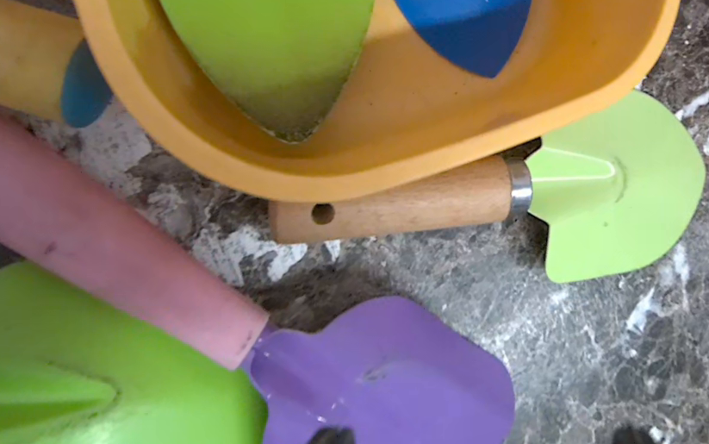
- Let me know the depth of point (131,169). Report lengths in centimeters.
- 19.7 cm
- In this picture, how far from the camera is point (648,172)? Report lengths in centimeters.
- 22.0 cm
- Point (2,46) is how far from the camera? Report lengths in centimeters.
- 15.4 cm
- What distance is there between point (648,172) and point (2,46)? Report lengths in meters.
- 0.214 m
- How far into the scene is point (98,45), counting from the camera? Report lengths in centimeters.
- 12.9 cm
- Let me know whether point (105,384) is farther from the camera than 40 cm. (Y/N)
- N
